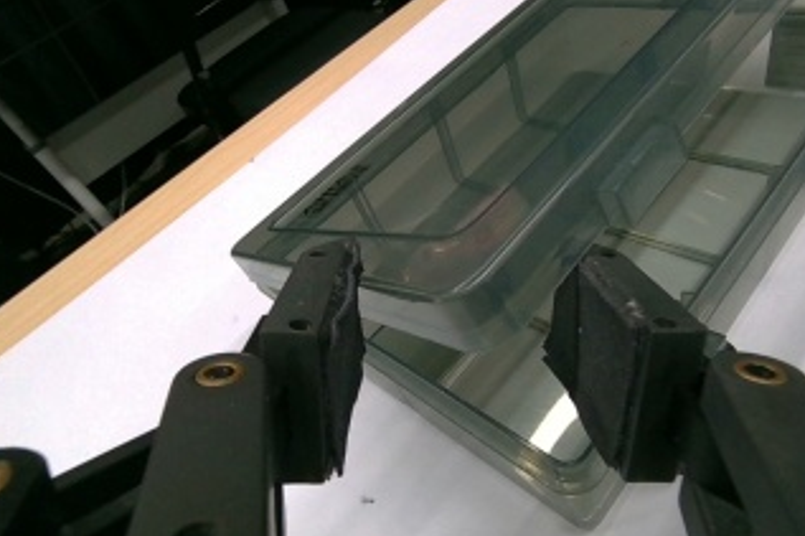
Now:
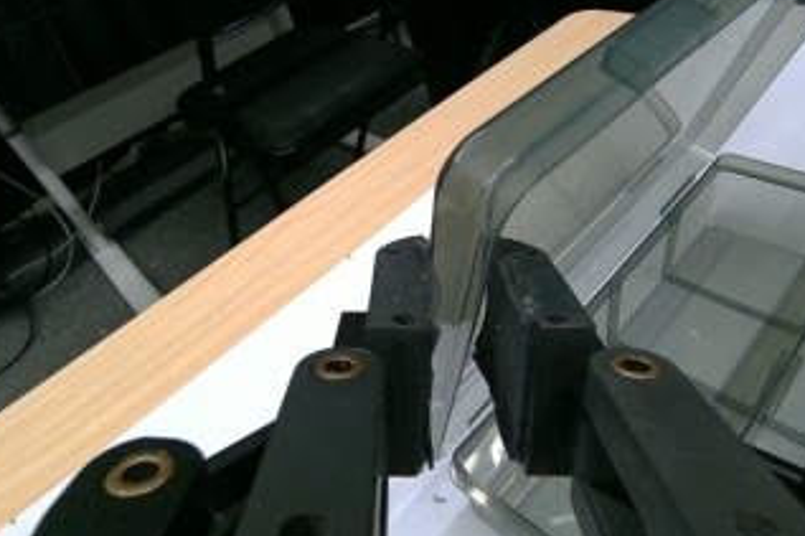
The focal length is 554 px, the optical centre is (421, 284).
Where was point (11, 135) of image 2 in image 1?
[36, 150]
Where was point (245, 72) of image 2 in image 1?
[236, 60]
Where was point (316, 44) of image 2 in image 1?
[302, 24]
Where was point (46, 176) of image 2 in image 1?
[73, 186]
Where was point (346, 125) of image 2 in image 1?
hidden
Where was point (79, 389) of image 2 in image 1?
[25, 308]
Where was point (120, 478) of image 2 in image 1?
on the gripper
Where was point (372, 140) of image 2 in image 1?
hidden
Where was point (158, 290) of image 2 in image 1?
hidden
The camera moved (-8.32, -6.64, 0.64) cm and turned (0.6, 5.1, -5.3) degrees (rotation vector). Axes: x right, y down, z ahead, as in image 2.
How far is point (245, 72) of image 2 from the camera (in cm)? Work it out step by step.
In image 1: (236, 60)
Lens distortion: small
With the camera's turn undone = (236, 60) rotated by (-0.6, -5.1, 5.3) degrees = (203, 41)
Parallax in x = 203 - 245 = -42 px
Pixels from centre = 203 - 421 = -218 px
Depth = (focal length * move right - pixels from centre * move ahead) / parallax = (554 * (-8.32) - (-218) * 0.64) / (-42) = (-4609.28 - (-139.52)) / (-42) = -4469.76 / (-42) = 106.4 cm
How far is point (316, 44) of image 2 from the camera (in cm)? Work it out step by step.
In image 1: (302, 24)
Lens distortion: small
With the camera's turn undone = (302, 24) rotated by (-0.6, -5.1, 5.3) degrees = (275, 13)
Parallax in x = 275 - 316 = -41 px
Pixels from centre = 275 - 421 = -146 px
Depth = (focal length * move right - pixels from centre * move ahead) / parallax = (554 * (-8.32) - (-146) * 0.64) / (-41) = (-4609.28 - (-93.44)) / (-41) = -4515.84 / (-41) = 110.1 cm
